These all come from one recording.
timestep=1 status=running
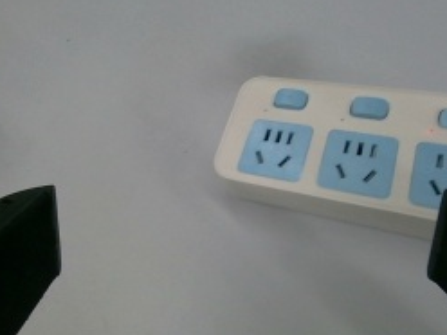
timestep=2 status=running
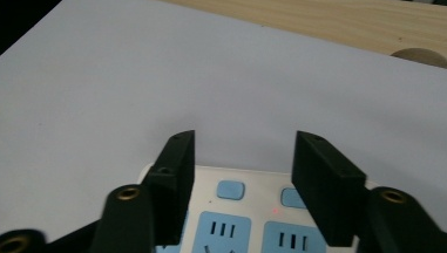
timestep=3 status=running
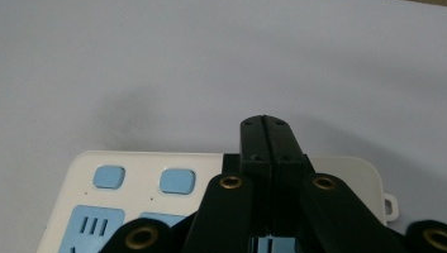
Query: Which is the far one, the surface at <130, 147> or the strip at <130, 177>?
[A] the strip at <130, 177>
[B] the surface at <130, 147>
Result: [B] the surface at <130, 147>
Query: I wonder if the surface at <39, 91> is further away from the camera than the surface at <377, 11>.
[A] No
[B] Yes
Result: [B] Yes
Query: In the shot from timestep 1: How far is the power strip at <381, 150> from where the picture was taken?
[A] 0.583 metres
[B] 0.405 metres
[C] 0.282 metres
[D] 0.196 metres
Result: [D] 0.196 metres
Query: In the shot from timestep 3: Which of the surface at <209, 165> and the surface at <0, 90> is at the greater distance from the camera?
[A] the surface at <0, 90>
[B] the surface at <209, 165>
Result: [A] the surface at <0, 90>
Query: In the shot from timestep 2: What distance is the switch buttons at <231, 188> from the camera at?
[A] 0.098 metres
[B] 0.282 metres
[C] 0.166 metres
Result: [C] 0.166 metres
